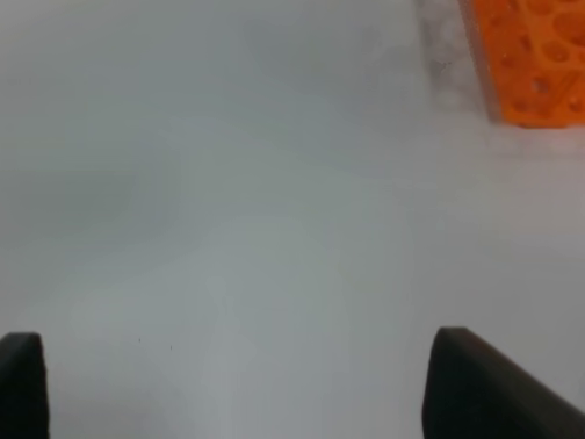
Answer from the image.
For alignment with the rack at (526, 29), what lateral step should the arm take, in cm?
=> 17.0 cm right
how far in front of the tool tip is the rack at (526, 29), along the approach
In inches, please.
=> 12.0 in
